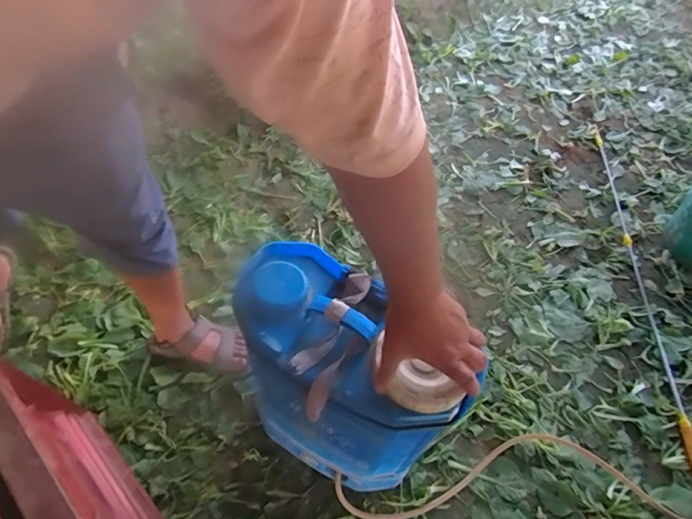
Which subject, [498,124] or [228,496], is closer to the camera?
[228,496]

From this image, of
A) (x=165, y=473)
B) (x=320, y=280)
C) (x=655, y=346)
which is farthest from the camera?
(x=655, y=346)

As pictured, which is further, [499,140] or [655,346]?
[499,140]

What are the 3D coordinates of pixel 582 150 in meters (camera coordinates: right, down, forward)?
(0.843, -0.387, 1.590)

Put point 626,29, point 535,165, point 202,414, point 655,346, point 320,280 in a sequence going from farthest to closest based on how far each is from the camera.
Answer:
point 626,29
point 535,165
point 655,346
point 202,414
point 320,280

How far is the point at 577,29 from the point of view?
2.063 m

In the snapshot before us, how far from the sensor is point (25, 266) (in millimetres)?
1196

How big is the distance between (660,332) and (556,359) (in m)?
0.307

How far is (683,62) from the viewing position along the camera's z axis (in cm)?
186.0

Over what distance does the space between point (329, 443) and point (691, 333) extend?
1033 mm

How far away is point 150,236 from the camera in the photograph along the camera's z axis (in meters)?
0.797

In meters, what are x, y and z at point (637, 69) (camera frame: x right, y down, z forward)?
(1.253, -0.817, 1.924)

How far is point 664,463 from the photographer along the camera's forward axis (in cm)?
94.9

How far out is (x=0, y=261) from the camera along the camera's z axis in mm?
1068

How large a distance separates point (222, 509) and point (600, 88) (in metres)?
1.930

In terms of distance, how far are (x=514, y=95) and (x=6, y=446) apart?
6.101 feet

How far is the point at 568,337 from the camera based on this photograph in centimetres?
111.3

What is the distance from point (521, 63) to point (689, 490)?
1.610m

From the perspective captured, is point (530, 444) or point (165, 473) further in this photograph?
point (530, 444)

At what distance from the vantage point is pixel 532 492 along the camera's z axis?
92.7cm

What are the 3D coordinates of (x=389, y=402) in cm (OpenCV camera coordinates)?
(5.7, 18.9, 58.4)

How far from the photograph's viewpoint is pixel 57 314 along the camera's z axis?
1.086 meters

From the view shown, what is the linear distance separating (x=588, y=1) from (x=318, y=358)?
2.441 metres
